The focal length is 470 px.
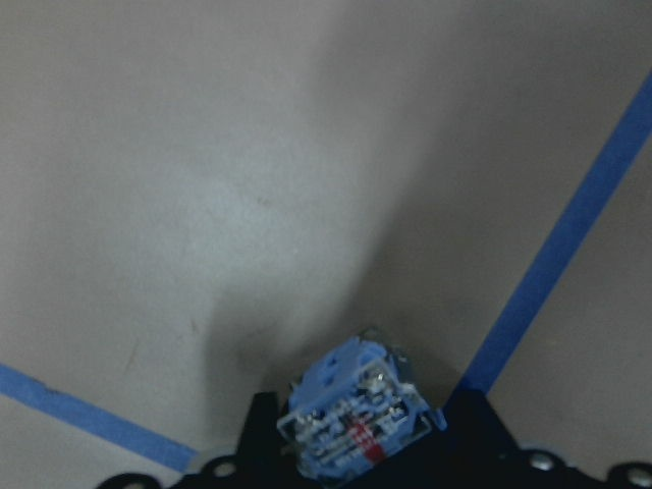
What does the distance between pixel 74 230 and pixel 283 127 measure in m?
0.073

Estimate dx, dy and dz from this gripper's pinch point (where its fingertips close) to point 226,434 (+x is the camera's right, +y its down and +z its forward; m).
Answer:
(-0.048, 0.007, 0.002)

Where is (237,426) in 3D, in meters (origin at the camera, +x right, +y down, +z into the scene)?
(-0.032, 0.063, 0.162)

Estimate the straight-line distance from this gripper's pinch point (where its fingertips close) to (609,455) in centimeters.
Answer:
8.9

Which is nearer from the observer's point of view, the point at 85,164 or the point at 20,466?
the point at 85,164

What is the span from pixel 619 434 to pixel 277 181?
0.147m

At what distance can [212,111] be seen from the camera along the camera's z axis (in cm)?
14.0

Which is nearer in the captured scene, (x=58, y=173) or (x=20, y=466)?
(x=58, y=173)

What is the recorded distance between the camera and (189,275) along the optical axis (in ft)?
0.494

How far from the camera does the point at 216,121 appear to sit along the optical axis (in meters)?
0.140

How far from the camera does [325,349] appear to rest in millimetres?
156

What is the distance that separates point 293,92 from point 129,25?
5.0 cm

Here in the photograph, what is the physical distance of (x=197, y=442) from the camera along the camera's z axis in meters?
0.163

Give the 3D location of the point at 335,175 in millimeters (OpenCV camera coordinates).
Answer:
(2, -21, 144)

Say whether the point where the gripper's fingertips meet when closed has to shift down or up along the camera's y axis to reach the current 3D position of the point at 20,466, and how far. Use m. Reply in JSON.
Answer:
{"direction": "down", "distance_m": 0.020}

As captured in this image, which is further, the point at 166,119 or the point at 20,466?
the point at 20,466

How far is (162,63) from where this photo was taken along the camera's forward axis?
136 millimetres

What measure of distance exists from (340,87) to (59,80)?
82 mm

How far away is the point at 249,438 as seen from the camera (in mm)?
125

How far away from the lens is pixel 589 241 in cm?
14.9

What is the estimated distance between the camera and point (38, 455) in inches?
6.47

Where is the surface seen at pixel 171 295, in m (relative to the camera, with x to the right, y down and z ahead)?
(-0.051, 0.017, 0.152)

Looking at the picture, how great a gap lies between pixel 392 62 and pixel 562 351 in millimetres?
109

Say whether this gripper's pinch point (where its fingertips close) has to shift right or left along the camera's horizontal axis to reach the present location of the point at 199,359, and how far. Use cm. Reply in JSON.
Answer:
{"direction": "left", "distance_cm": 5.6}

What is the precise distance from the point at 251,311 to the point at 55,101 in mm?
86
